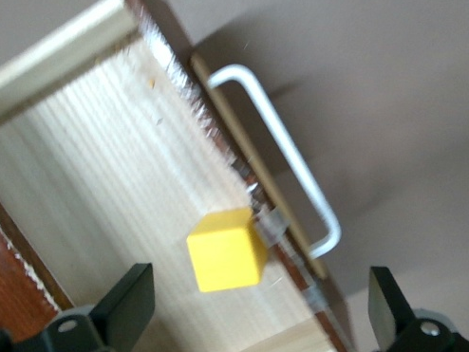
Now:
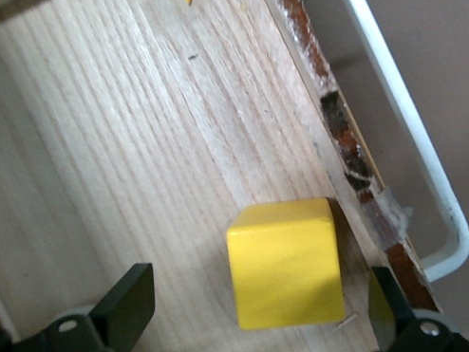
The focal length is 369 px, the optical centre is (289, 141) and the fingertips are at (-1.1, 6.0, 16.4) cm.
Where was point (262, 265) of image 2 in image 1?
[209, 256]
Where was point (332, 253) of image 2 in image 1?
[248, 248]
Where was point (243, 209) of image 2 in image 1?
[204, 216]
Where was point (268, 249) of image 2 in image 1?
[211, 247]
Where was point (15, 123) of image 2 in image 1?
[50, 171]
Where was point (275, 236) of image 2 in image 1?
[215, 239]
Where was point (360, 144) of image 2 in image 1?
[260, 182]
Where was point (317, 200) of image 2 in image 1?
[247, 209]
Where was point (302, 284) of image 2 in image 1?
[233, 266]
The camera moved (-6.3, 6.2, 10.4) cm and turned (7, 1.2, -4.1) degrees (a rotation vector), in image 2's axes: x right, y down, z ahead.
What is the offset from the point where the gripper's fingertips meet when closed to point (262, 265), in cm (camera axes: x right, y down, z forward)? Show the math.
In image 1: (209, 256)
Lens distortion: small
Without the rotation = (209, 256) rotated by (-7, -1.2, 4.1) degrees = (187, 302)
Disparity in x = 187 - 262 = -75 px
Pixels from centre = 187 - 289 = -102 px
Depth = (focal length * move right - pixels from centre * move ahead) / disparity = (369 * (-6.3) - (-102) * 10.4) / (-75) = (-2324.7 - (-1060.8)) / (-75) = -1263.9 / (-75) = 16.9 cm
Right of the camera = (x - centre x) * depth / focal length = (262 - 289) * 16.9 / 369 = -1.2 cm
Down from the camera = (y - centre y) * depth / focal length = (265 - 141) * 16.9 / 369 = 5.7 cm
Offset = (right, down, depth) - fingertips = (-1.2, 5.7, 16.9) - (-1.1, 6.0, 16.4) = (-0.1, -0.3, 0.5) cm
Is that point where the fingertips would close? yes
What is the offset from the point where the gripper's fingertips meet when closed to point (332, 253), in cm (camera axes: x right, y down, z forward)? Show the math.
In image 1: (248, 248)
Lens distortion: small
Without the rotation = (248, 248) rotated by (-7, -1.2, 4.1) degrees = (229, 296)
Disparity in x = 229 - 332 = -103 px
Pixels from centre = 229 - 289 = -60 px
Depth = (focal length * move right - pixels from centre * move ahead) / disparity = (369 * (-6.3) - (-60) * 10.4) / (-103) = (-2324.7 - (-624)) / (-103) = -1700.7 / (-103) = 16.5 cm
Right of the camera = (x - centre x) * depth / focal length = (332 - 289) * 16.5 / 369 = 1.9 cm
Down from the camera = (y - centre y) * depth / focal length = (253 - 141) * 16.5 / 369 = 5.0 cm
Offset = (right, down, depth) - fingertips = (1.9, 5.0, 16.5) - (-1.1, 6.0, 16.4) = (3.0, -1.0, 0.1) cm
Is that point where the fingertips would close? maybe
